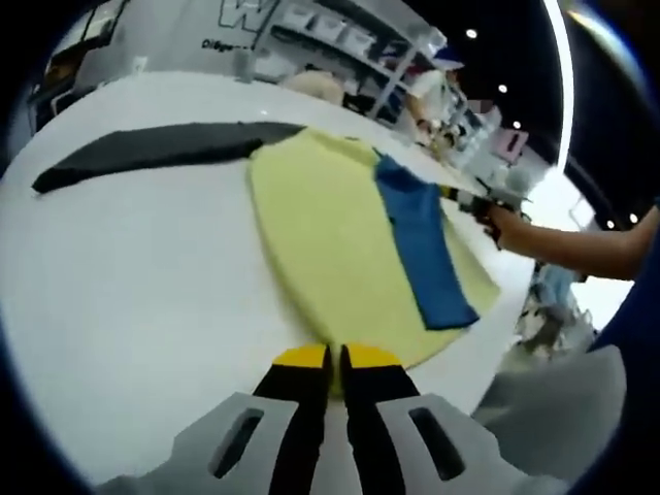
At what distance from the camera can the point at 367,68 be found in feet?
7.335

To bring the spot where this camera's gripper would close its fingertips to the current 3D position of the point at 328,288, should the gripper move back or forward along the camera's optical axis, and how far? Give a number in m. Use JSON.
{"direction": "forward", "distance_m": 0.034}

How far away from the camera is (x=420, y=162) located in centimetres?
82.8

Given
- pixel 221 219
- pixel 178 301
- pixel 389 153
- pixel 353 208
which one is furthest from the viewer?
pixel 389 153

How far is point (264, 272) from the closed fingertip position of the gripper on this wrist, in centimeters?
6.2

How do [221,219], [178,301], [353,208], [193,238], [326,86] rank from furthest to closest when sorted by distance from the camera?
[326,86] → [353,208] → [221,219] → [193,238] → [178,301]

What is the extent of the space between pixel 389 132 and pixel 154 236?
1246mm

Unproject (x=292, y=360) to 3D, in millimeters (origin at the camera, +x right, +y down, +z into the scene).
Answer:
(-19, 51, 89)

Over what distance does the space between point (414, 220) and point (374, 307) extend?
0.176 metres

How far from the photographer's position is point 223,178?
0.629 ft

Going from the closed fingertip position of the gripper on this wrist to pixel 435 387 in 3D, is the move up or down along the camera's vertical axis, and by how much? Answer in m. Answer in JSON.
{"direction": "down", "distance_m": 0.063}

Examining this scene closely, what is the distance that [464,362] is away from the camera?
0.561 ft

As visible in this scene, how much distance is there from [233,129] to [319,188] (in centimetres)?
17.6

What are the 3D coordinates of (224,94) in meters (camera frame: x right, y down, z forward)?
(-0.287, -0.401, 0.408)

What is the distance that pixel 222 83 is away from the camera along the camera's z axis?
508 millimetres

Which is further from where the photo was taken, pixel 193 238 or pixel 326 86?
pixel 326 86

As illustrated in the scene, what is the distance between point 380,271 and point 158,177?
23.1cm

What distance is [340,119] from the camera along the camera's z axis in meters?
0.705

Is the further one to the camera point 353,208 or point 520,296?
point 520,296

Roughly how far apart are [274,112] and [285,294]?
46.0 centimetres

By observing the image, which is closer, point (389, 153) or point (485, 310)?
point (485, 310)

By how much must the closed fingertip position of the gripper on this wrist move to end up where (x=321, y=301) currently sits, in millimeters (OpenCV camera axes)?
(-7, -14, 24)

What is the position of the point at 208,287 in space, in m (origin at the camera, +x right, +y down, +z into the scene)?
(-0.079, 0.024, 0.119)

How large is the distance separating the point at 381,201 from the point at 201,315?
254mm

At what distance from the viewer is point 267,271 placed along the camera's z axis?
0.487ft

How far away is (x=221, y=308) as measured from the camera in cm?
11.5

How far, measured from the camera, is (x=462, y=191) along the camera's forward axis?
0.339 meters
